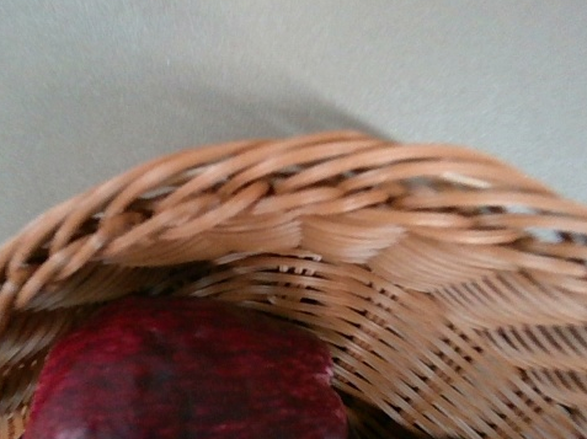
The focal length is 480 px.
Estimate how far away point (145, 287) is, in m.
0.145
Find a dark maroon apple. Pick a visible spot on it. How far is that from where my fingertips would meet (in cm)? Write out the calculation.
Where the fingertips would meet: pixel (195, 437), depth ≈ 16.4 cm
Dark maroon apple: pixel (185, 424), depth ≈ 10.6 cm
Forward = object depth - fingertip depth = 10.6 - 16.4 = -5.8 cm
Right of the fingertips ≈ 0.1 cm
Down from the fingertips ≈ -2.5 cm
Distance = sqrt(forward^2 + right^2 + down^2) = sqrt((-5.8)^2 + 0.1^2 + (-2.5)^2) = 6.3 cm
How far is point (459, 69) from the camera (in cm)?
14.8
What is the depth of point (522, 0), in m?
0.142
